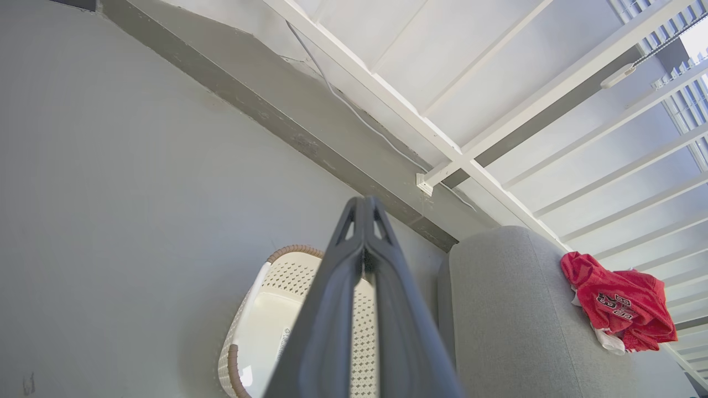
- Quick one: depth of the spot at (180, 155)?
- 55.7 cm
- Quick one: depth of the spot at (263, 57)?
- 79.7 cm
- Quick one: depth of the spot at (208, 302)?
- 44.8 cm
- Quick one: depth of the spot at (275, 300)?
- 51.4 cm
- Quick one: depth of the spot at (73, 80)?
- 49.6 cm
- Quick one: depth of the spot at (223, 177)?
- 59.1 cm
